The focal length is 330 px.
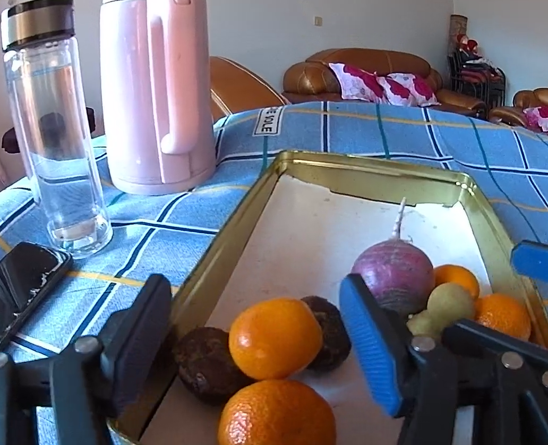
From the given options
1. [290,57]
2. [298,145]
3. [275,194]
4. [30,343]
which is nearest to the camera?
[30,343]

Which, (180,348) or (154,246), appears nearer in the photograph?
(180,348)

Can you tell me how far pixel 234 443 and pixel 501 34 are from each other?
185.27 inches

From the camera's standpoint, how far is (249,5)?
214.1cm

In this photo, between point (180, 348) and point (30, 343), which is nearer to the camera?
point (180, 348)

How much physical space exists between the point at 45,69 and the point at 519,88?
4.530m

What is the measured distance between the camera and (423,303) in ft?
0.549

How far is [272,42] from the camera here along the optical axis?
2395 mm

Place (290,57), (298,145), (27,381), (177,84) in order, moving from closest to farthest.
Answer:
1. (27,381)
2. (177,84)
3. (298,145)
4. (290,57)

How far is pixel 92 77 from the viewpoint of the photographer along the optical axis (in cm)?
183.4

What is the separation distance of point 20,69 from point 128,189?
19.7cm

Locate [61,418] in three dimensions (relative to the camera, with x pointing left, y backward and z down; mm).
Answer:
(43, -48, 43)

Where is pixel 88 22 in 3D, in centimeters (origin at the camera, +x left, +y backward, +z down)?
(124.7, -162.2, -133.7)

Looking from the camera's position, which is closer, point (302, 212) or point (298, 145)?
point (302, 212)

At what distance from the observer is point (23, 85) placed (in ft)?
0.549

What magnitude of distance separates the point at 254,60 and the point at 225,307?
8.507 feet

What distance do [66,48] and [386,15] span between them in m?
3.605

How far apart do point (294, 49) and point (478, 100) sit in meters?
2.106

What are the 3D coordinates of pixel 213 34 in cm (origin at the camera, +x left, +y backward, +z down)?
(44.4, -213.1, -141.9)

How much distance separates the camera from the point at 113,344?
0.076 m

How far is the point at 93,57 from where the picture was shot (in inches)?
69.69

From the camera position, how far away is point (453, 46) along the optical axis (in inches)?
129.95

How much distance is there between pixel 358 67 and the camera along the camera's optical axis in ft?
8.441
